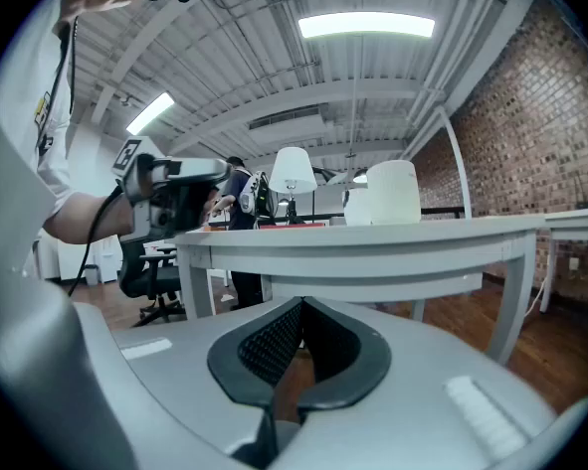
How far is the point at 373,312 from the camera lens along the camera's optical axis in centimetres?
7.7

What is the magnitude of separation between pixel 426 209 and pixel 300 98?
98.36 inches

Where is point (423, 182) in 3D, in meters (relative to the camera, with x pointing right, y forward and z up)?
(2.793, 2.477, 1.104)

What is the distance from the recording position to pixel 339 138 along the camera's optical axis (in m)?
3.222

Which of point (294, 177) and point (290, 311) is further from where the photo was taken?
point (294, 177)

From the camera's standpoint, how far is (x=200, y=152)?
3417 millimetres

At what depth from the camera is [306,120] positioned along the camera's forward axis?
2.267 m

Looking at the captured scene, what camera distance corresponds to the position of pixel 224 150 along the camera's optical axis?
11.558 ft

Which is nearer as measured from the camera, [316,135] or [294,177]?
[294,177]

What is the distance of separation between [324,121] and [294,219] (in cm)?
277.3

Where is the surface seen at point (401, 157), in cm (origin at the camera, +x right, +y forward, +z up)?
(275.5, 302.0, 196.8)

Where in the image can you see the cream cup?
[393,194]

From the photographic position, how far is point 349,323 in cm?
7.0

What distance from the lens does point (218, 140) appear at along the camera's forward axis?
3037 millimetres

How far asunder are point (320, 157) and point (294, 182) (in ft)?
11.940

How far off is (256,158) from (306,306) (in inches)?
187.89

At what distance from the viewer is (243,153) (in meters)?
3.807

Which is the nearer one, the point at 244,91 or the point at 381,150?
the point at 244,91
